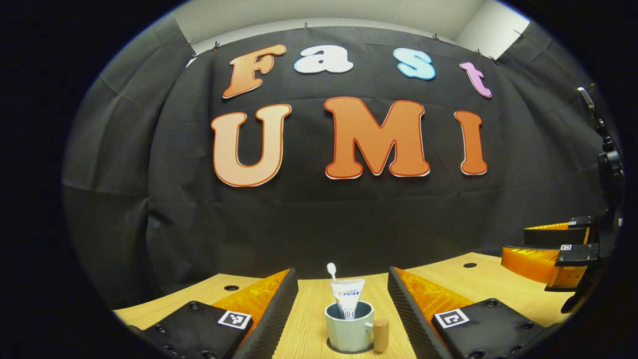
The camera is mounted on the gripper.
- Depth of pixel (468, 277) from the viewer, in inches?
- approx. 15.7 inches
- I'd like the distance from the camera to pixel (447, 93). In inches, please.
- approx. 23.8 inches
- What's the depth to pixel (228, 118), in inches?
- approx. 25.7 inches
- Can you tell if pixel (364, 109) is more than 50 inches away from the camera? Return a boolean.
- false
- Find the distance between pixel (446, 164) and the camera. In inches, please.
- approx. 23.3 inches
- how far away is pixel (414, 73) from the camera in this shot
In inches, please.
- approx. 24.0 inches
